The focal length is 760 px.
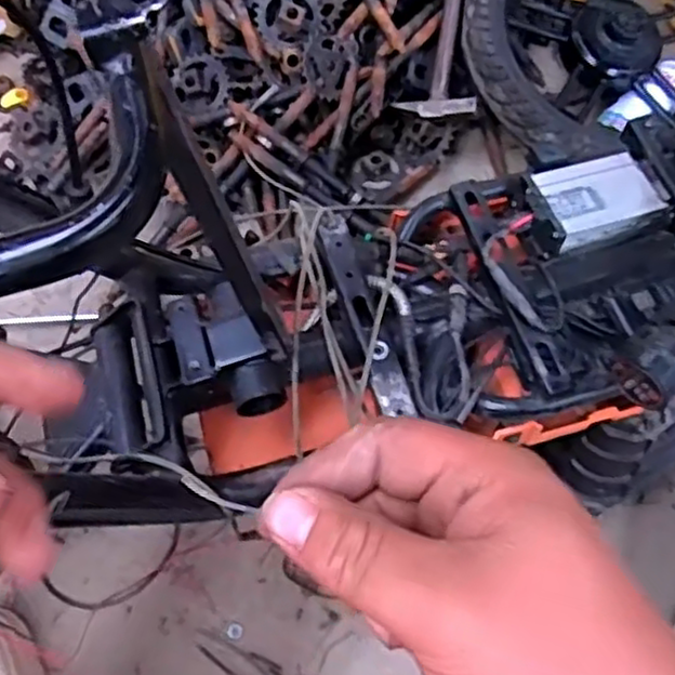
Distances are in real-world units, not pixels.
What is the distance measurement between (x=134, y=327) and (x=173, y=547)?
1.163 ft

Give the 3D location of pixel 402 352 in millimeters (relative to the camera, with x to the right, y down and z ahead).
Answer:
(51, 11, 594)

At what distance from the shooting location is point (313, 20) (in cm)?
99.4

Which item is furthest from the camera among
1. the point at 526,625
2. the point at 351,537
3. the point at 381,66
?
the point at 381,66

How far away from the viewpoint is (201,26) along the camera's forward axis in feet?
3.334

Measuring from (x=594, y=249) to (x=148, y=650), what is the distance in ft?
1.969

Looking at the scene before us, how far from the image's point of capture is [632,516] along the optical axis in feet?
2.878

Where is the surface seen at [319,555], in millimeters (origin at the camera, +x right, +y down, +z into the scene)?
(-5, 61, 217)

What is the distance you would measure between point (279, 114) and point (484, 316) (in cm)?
51.6

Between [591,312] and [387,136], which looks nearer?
[591,312]

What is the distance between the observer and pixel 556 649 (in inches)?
7.64

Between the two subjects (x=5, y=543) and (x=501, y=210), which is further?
(x=501, y=210)

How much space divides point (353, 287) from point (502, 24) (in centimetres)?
58.2

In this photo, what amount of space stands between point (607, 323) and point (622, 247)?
0.085 metres

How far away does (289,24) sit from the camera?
98.3 cm

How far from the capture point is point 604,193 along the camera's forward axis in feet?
2.149

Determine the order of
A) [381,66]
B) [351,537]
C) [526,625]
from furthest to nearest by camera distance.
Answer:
1. [381,66]
2. [351,537]
3. [526,625]

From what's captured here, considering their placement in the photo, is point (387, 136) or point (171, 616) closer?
point (171, 616)

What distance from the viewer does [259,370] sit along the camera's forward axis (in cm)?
56.2

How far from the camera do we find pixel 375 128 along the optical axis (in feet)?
3.326

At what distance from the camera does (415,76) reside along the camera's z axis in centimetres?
102.6

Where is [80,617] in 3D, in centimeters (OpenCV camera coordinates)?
(-26.9, 29.3, 80.2)

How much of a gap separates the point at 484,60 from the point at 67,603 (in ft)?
2.644
